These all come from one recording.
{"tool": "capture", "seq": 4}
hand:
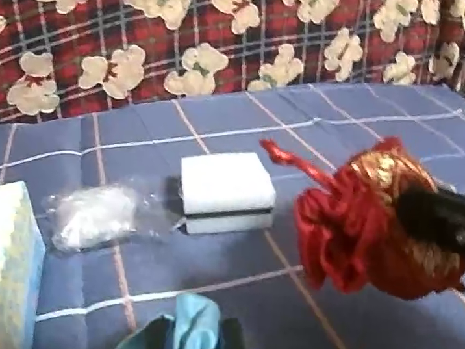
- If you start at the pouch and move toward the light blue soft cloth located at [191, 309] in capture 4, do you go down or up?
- down
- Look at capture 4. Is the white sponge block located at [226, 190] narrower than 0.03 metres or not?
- no
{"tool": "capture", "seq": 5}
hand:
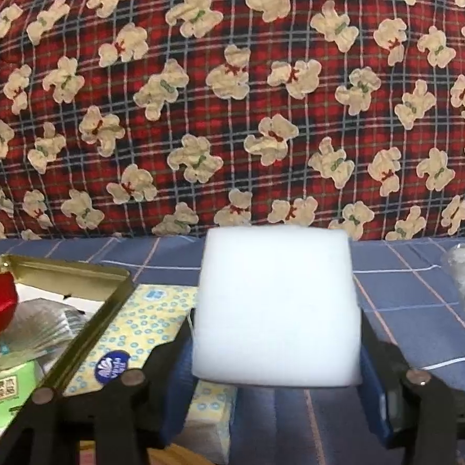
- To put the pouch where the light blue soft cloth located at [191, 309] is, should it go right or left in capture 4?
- left
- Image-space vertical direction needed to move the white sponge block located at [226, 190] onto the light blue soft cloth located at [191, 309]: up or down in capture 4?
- down
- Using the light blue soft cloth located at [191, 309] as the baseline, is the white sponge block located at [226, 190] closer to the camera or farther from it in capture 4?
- farther
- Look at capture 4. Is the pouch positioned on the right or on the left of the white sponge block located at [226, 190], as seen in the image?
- right
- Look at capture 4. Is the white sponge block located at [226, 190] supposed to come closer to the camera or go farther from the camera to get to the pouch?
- closer
